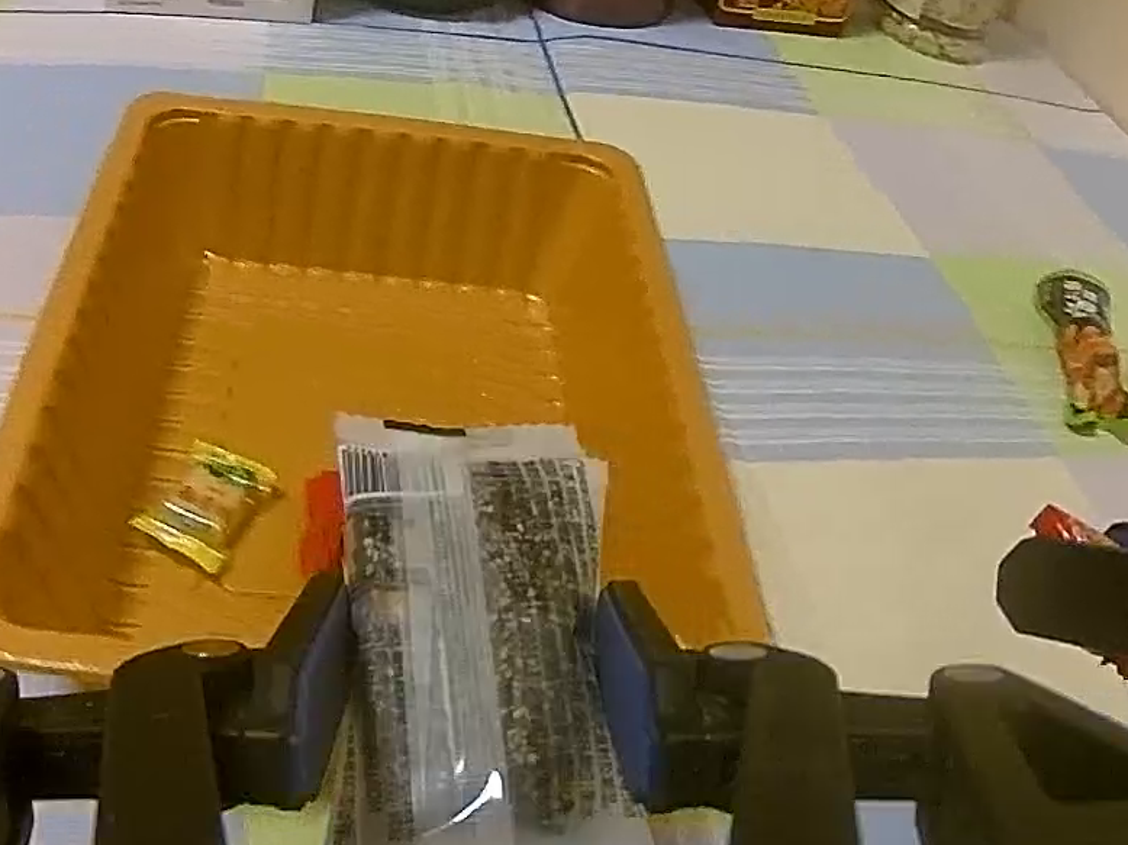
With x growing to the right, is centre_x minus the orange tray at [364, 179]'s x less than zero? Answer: no
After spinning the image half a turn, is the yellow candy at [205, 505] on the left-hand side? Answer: no
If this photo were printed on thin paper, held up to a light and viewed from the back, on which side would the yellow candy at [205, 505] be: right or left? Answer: right
